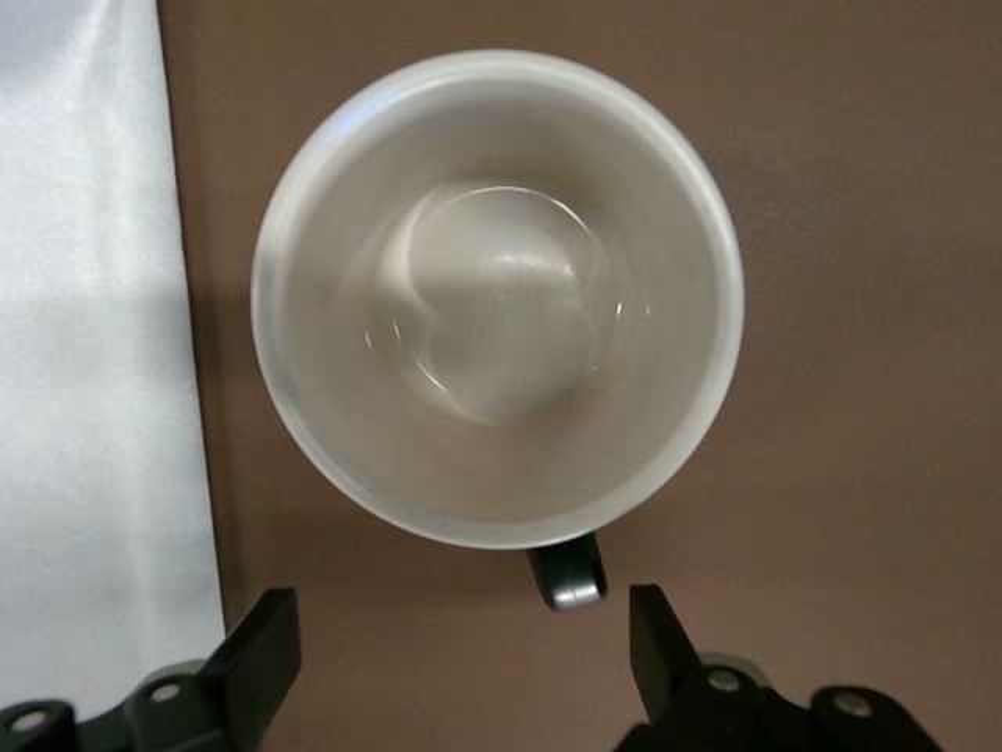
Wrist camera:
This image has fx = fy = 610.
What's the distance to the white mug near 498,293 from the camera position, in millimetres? ~193 mm
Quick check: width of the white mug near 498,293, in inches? ~4.7 in
